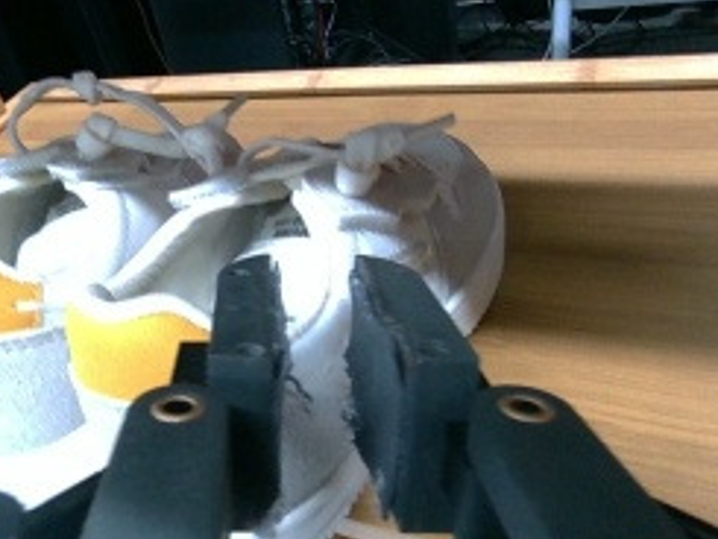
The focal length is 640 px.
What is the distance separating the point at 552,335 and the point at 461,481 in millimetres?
116

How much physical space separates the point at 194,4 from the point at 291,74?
1.35 m

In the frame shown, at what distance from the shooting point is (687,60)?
0.918ft

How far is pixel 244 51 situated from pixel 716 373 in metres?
1.62

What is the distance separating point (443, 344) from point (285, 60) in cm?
172.8

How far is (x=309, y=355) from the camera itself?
112 millimetres

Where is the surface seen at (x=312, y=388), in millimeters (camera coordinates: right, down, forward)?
(-9, 21, 112)

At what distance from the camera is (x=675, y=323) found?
187 millimetres

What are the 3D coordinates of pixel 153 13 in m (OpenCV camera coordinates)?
(-0.496, -0.622, 1.479)

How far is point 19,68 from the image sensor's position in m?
1.41

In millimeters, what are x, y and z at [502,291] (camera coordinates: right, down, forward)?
(43, 7, 204)

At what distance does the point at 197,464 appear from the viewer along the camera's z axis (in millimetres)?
61

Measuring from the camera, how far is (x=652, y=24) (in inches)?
80.52

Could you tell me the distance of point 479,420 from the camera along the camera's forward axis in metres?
0.07

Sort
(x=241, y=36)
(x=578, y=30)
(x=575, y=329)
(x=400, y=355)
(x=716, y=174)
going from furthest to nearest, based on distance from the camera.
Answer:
(x=578, y=30) → (x=241, y=36) → (x=716, y=174) → (x=575, y=329) → (x=400, y=355)

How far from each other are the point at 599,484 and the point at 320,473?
0.06 meters

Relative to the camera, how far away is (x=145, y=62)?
5.055 feet

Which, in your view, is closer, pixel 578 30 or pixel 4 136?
pixel 4 136

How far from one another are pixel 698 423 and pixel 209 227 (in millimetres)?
124

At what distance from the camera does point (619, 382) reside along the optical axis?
6.88 inches

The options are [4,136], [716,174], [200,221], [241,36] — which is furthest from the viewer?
[241,36]

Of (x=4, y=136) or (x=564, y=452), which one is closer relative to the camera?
(x=564, y=452)

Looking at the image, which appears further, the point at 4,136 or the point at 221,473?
the point at 4,136
